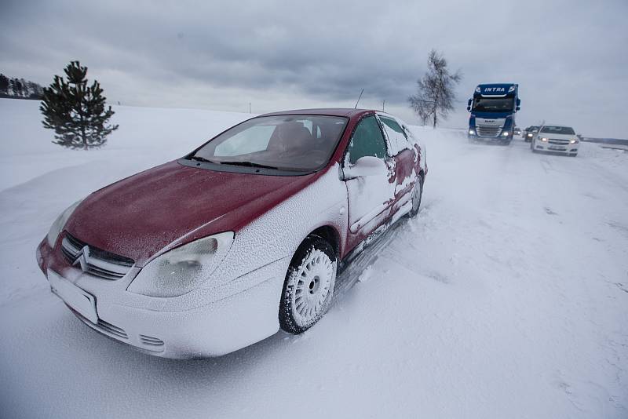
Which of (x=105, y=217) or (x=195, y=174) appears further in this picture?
(x=195, y=174)

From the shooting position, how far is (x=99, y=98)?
39.1 ft

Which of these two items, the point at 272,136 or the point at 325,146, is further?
the point at 272,136

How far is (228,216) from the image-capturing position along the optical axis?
1543 mm

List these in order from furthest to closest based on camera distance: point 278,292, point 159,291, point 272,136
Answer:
point 272,136, point 278,292, point 159,291

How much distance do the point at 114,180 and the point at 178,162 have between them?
153 inches

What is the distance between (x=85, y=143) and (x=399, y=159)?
14050 mm

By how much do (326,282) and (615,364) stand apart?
5.97ft

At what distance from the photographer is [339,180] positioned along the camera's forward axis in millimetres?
2164

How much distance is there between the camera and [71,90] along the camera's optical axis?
11281mm

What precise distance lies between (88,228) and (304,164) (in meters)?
1.42

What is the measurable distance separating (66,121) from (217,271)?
14.1 m

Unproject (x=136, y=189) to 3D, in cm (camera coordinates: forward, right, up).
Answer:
(207, -126, 14)

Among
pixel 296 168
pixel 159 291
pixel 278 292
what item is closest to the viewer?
pixel 159 291

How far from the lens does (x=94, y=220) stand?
67.8 inches

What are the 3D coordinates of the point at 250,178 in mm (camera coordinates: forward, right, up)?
(2023, -444, 215)

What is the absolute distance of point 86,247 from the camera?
5.13 ft

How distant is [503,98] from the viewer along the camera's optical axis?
14.7 m

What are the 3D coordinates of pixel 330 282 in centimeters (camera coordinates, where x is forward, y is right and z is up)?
(215, 12, -54)

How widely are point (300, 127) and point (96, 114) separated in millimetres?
13164

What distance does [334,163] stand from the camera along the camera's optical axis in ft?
7.14

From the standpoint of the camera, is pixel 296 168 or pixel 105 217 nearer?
pixel 105 217

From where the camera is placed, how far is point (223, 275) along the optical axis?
1.41 metres
